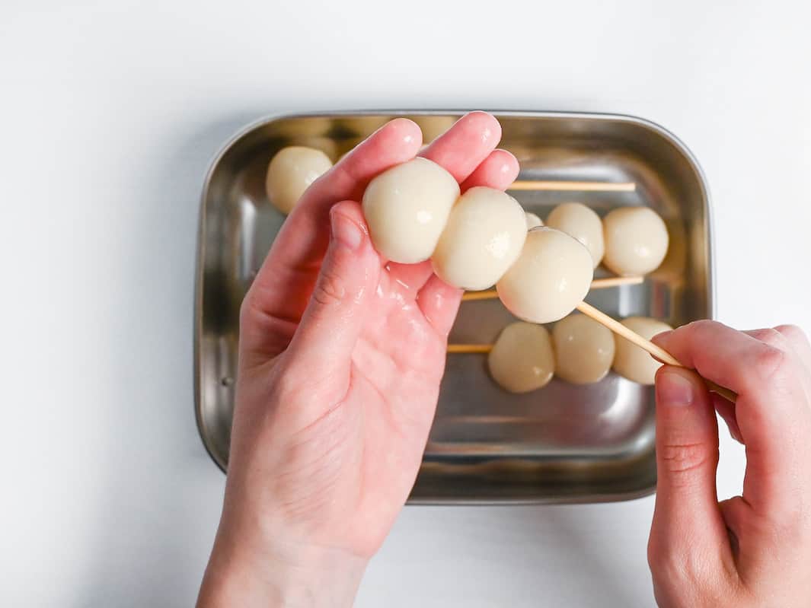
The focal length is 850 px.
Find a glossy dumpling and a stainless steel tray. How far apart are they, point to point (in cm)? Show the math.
Glossy dumpling: pixel (410, 209), depth ≈ 25.1 cm
Stainless steel tray: pixel (469, 402), depth ≈ 37.0 cm
Offset in the image plane ≈ 7.4 cm
Depth offset = 37.0 - 25.1 = 11.9 cm
Total distance = √(offset in the image plane² + depth offset²) = √(7.4² + 11.9²) = 14.0 cm
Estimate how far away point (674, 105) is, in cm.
37.3
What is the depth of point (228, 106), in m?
0.370
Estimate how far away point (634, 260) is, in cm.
35.9
